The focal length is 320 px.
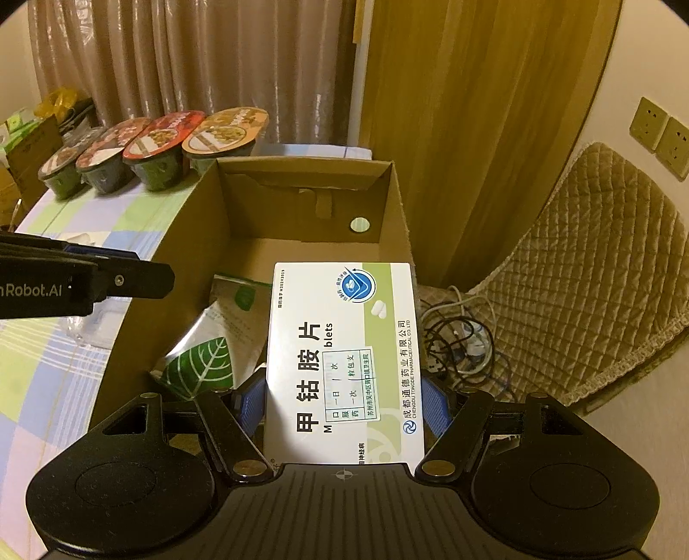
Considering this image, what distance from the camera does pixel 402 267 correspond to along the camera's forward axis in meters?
0.149

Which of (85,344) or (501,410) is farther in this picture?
(85,344)

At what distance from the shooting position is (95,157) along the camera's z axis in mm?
430

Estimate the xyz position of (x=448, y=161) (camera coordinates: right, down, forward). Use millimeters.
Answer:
(230, -298, 628)

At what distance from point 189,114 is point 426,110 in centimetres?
47.2

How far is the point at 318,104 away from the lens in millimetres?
1260

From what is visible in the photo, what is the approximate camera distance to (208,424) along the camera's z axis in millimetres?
72

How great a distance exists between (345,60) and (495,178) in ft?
3.006

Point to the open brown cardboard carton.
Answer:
[390,203]

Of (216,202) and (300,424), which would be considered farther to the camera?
(216,202)

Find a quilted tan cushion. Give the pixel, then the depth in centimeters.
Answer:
(603, 275), 42.2 centimeters

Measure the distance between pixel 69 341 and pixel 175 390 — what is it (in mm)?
242

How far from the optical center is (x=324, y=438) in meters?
0.116

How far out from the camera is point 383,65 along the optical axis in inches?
18.47

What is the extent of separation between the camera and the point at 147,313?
226mm

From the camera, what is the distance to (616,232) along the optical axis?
393 mm

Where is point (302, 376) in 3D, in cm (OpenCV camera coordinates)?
(-1.6, 3.1, 12.7)

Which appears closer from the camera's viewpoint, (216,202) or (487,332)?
(216,202)

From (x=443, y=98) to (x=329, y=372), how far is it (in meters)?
0.600
